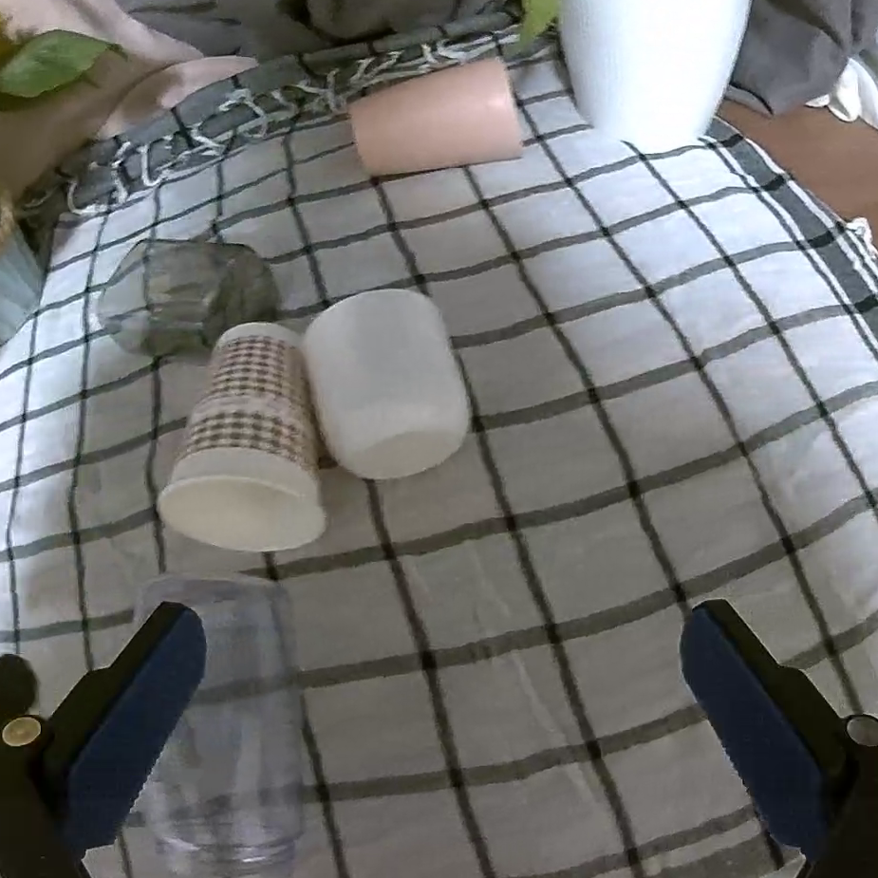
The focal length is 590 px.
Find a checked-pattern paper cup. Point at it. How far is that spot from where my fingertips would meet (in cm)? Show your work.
Where the fingertips would meet: at (445, 601), depth ≈ 12.9 cm
Checked-pattern paper cup: at (245, 454), depth ≈ 22.1 cm
Forward = object depth − fingertip depth = 22.1 − 12.9 = 9.2 cm
Right of the fingertips ≈ -7.8 cm
Down from the fingertips ≈ -3.1 cm
Total distance = √(forward² + right² + down²) = √(9.2² + (-7.8)² + (-3.1)²) = 12.5 cm
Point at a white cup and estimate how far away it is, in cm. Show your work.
Position in the image: (387, 382)
Edges: (364, 291), (410, 475)
Apparent size = √((410 − 364)² + (475 − 291)²) = 190 px
Physical size ≈ 8.3 cm
Distance from the camera = focal length × physical size / apparent size = 590 × 8.3 / 190 = 25.8 cm
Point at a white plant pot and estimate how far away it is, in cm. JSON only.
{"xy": [658, 36], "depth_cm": 27.4}
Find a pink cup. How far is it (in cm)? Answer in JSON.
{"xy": [435, 117], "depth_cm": 32.9}
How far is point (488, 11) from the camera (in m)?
0.413
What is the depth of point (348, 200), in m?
0.373
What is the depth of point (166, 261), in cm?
30.0
